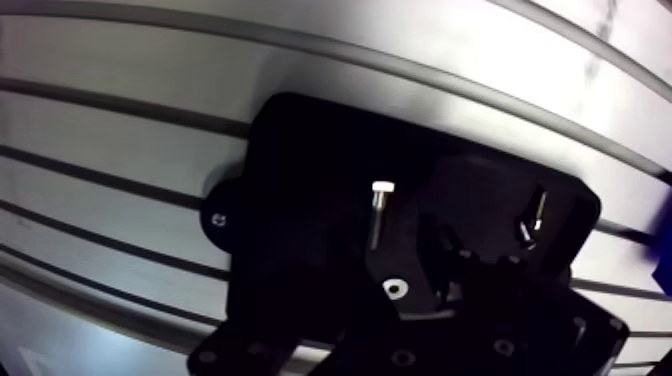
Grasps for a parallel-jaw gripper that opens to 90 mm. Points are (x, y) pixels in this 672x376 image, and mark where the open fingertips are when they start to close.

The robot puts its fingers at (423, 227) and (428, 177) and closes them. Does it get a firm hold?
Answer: No

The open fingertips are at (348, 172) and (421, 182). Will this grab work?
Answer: Yes

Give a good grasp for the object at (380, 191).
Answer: [[382, 161], [383, 213]]

